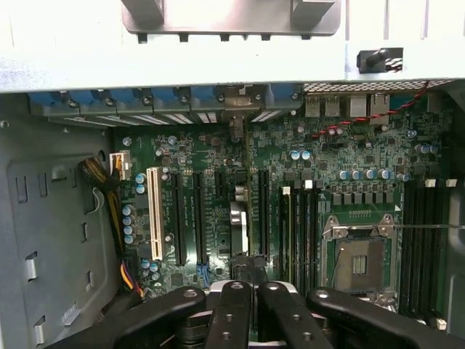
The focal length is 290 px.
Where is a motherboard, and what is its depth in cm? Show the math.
Location: (339, 222)
Endpoints: (121, 199), (446, 210)
Apparent size = sqrt((446 - 121)^2 + (210 - 199)^2) = 325 px
Physical size: about 32.0 cm
Distance from the camera = focal length * physical size / apparent size = 290 * 32.0 / 325 = 28.6 cm
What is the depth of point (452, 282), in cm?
28.5
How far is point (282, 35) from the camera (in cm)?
27.8
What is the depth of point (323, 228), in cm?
28.0
